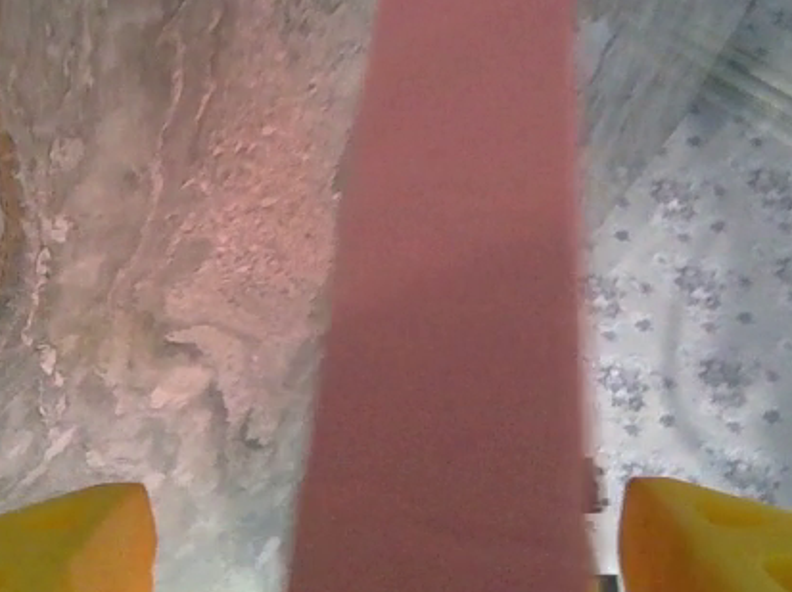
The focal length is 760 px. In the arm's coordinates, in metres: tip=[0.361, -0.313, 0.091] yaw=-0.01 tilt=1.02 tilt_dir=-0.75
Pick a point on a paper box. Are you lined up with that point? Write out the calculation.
Paper box: pixel (449, 355)
Going straight down, the gripper lands at: (21, 207)
Gap right in the image ≈ 0.016 m
Gap up in the image ≈ 0.021 m (measured in the arm's xy plane; from this camera angle, the point appears below the landing spot)
Image right, in the arm's axes = (cos(yaw), sin(yaw)) = (cos(-0.01), sin(-0.01)) = (1.000, -0.010)
Image up, in the arm's axes = (-sin(yaw), cos(yaw)) = (0.010, 1.000)
Move = gap right × image right + gap up × image up = 0.016 × (1.000, -0.010) + 0.021 × (0.010, 1.000) = (0.016, 0.021) m
Target = tip + move = (0.361, -0.313) + (0.016, 0.021) = (0.377, -0.292) m
Length of the move = √(0.016² + 0.021²) = 0.026 m
Lined up (within 0.02 m)? 0.026 ≥ 0.02, so no
